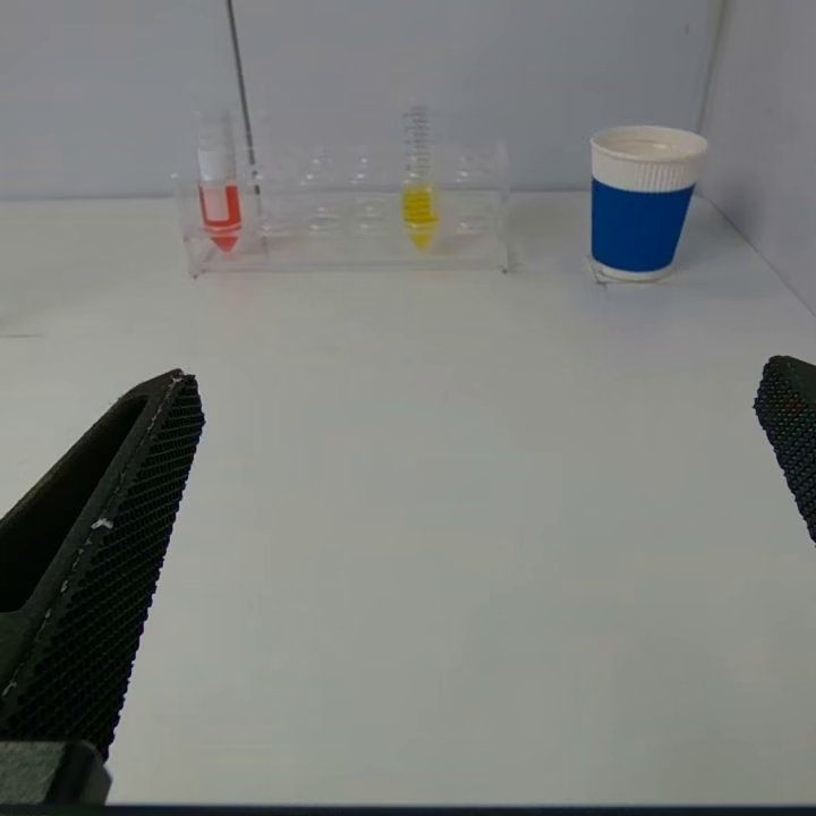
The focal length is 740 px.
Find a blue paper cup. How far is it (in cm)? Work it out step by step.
Location: (646, 156)
Endpoints: (648, 126), (648, 279)
Span in the image = 279 - 126 = 153 px
Actual span ≈ 10.6 cm
Distance from the camera = focal length · actual span / span in the image = 740 · 10.6 / 153 = 51.3 cm
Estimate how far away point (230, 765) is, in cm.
24.0
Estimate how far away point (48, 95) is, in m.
0.639
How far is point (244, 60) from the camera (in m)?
0.623
